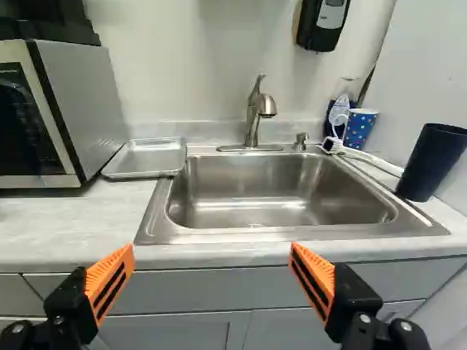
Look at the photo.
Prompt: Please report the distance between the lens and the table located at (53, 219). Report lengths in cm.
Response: around 42.6 cm

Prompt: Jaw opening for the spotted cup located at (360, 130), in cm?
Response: around 7.8 cm

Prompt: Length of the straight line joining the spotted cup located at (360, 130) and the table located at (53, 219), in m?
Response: around 0.935 m

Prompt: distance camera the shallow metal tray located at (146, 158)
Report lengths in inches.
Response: around 26.8 in

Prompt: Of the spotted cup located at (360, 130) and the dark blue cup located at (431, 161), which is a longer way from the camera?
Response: the spotted cup

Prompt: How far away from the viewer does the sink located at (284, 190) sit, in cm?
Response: around 79.9 cm

